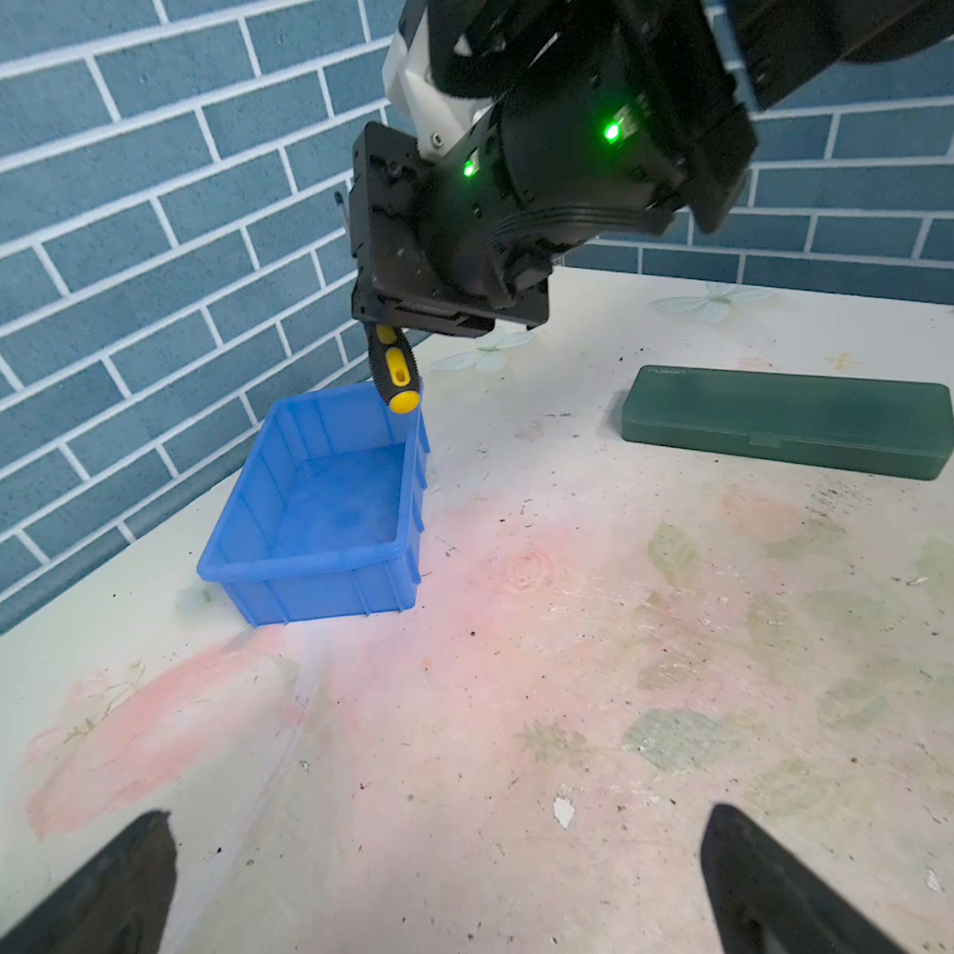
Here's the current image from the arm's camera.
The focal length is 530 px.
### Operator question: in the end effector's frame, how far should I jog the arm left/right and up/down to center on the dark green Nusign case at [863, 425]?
right: 27.8 cm and down: 3.1 cm

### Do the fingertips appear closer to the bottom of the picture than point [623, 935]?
no

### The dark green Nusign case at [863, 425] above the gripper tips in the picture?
yes

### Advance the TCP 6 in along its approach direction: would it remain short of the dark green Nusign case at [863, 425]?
yes

